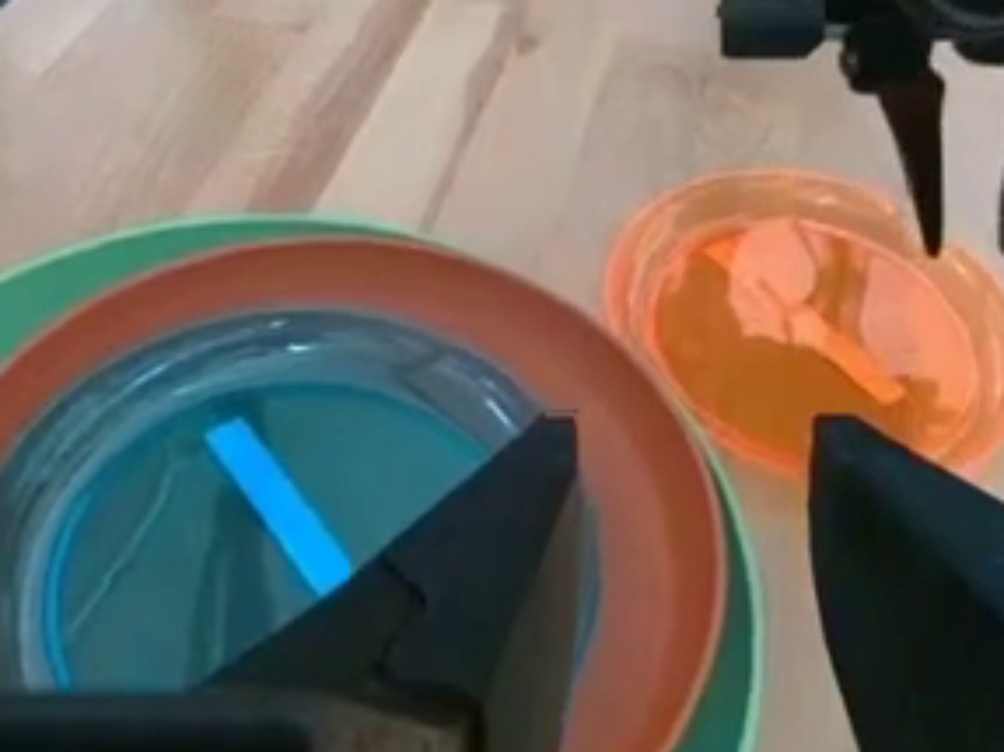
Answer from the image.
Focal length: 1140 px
The small orange plate at (778, 299) has a width of 0.159m.
The depth of the small orange plate at (778, 299) is 0.434m.
The estimated depth of the red-orange plate at (407, 281) from the camera is 0.344m.
